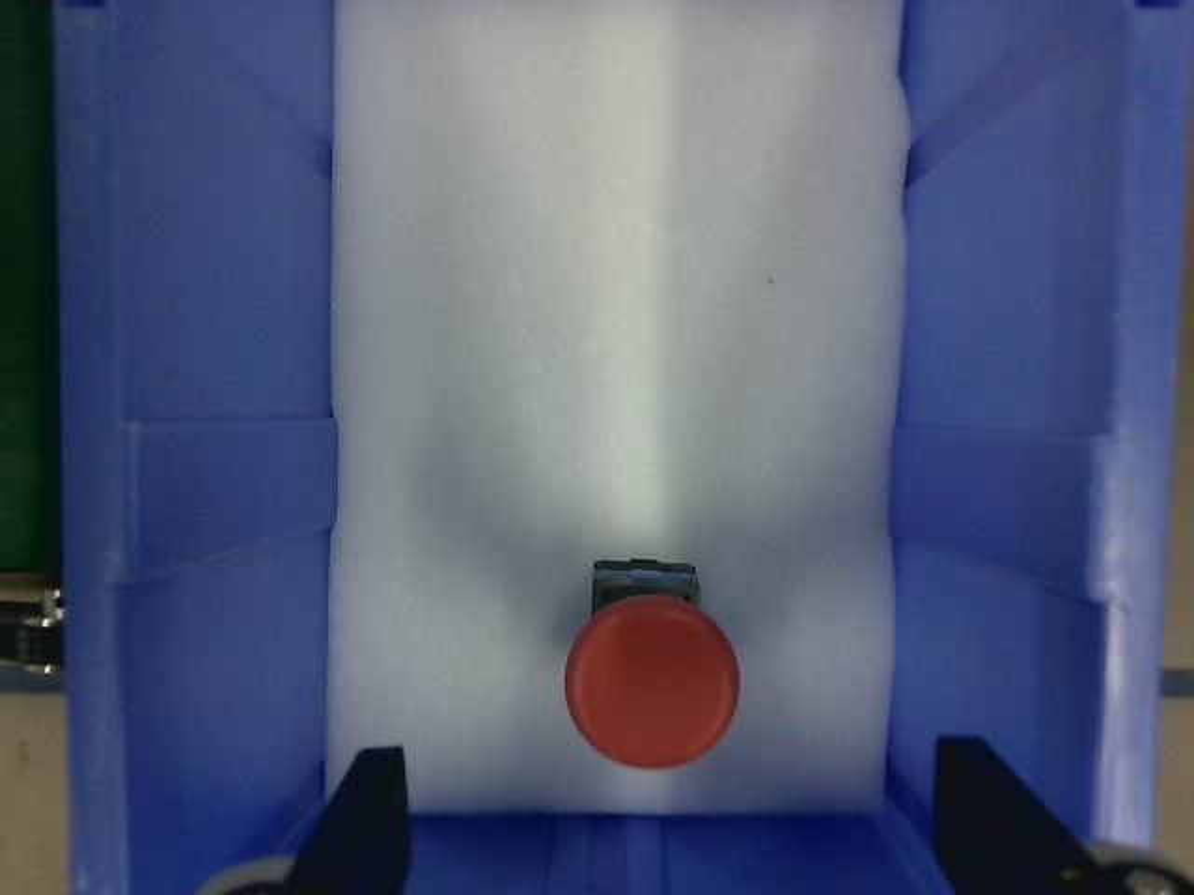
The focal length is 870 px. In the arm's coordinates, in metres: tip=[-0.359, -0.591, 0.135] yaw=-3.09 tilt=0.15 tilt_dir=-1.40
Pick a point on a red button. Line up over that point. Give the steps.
Red button: at (653, 685)
Where the gripper would land: (658, 720)
Offset right in the picture ≈ -0.002 m
Offset up in the picture ≈ 0.008 m
Picture right, in the arm's axes = (cos(yaw), sin(yaw)) = (cos(-3.09), sin(-3.09)) = (-0.999, -0.052)
Picture up, in the arm's axes = (-sin(yaw), cos(yaw)) = (0.052, -0.999)
Move = offset right · picture right + offset up · picture up = -0.002 · (-0.999, -0.052) + 0.008 · (0.052, -0.999) = (0.002, -0.008) m
New position = tip + move = (-0.359, -0.591) + (0.002, -0.008) = (-0.357, -0.599) m
Length of the move = √(0.002² + (-0.008)²) = 0.008 m
Lined up before the move (within 0.02 m)? 0.008 < 0.02, so yes
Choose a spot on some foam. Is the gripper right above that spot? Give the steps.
Foam: at (618, 280)
Where the gripper would land: (658, 720)
Offset right in the picture ≈ -0.006 m
Offset up in the picture ≈ 0.112 m
Picture right, in the arm's axes = (cos(yaw), sin(yaw)) = (cos(-3.09), sin(-3.09)) = (-0.999, -0.052)
Picture up, in the arm's axes = (-sin(yaw), cos(yaw)) = (0.052, -0.999)
Move = offset right · picture right + offset up · picture up = -0.006 · (-0.999, -0.052) + 0.112 · (0.052, -0.999) = (0.012, -0.112) m
New position = tip + move = (-0.359, -0.591) + (0.012, -0.112) = (-0.347, -0.703) m
Length of the move = √(0.012² + (-0.112)²) = 0.113 m
Lined up (within 0.02 m)? 0.113 ≥ 0.02, so no
